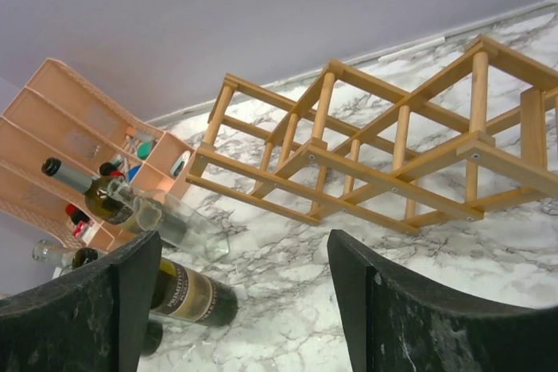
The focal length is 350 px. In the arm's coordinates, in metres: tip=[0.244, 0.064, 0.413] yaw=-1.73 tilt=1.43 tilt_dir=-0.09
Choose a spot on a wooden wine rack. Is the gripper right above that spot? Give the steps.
Wooden wine rack: pixel (552, 93)
Going straight down, the gripper lands at: (390, 345)
Error right in the picture: about 0.225 m
Error up in the picture: about 0.205 m
Picture right, in the arm's axes = (cos(yaw), sin(yaw)) = (cos(-1.73), sin(-1.73)) = (-0.159, -0.987)
Picture up, in the arm's axes = (-sin(yaw), cos(yaw)) = (0.987, -0.159)
Move = error right * picture right + error up * picture up = 0.225 * (-0.159, -0.987) + 0.205 * (0.987, -0.159) = (0.167, -0.255) m
New position = tip + move = (0.244, 0.064) + (0.167, -0.255) = (0.411, -0.191) m
Length of the move = sqrt(0.167^2 + (-0.255)^2) = 0.305 m
Lined up (within 0.02 m)? 0.305 >= 0.02, so no
